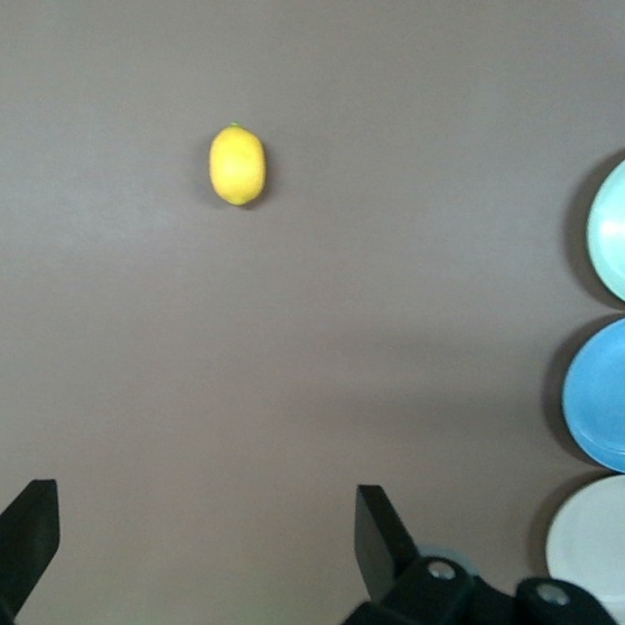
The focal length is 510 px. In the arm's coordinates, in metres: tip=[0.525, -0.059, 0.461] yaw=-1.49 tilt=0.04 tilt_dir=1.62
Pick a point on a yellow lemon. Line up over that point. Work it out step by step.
Yellow lemon: pixel (238, 166)
Going straight down, the gripper lands at: (246, 335)
Gap right in the picture ≈ -0.003 m
Gap up in the picture ≈ 0.194 m
Picture right, in the arm's axes = (cos(yaw), sin(yaw)) = (cos(-1.49), sin(-1.49)) = (0.081, -0.997)
Picture up, in the arm's axes = (-sin(yaw), cos(yaw)) = (0.997, 0.081)
Move = gap right × picture right + gap up × picture up = -0.003 × (0.081, -0.997) + 0.194 × (0.997, 0.081) = (0.193, 0.019) m
Goal = tip + move = (0.525, -0.059) + (0.193, 0.019) = (0.718, -0.040) m
Distance to move = √(0.193² + 0.019²) = 0.194 m
Lined up before the move (within 0.02 m)? 0.194 ≥ 0.02, so no
